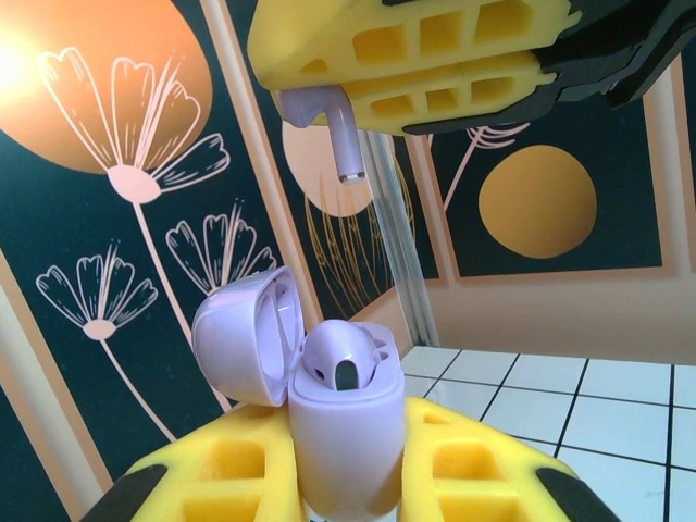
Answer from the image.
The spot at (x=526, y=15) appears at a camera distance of 7.8 cm.
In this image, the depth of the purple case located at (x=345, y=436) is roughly 6.6 cm.
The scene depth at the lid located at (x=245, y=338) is 7.0 cm.
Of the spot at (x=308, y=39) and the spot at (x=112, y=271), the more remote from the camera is the spot at (x=112, y=271).
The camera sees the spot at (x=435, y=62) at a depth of 8.9 cm.
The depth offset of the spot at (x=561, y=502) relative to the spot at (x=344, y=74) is -3.5 cm.
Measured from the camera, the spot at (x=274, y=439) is 7.0 cm away.
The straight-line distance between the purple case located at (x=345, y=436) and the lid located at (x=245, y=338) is 2.2 cm.
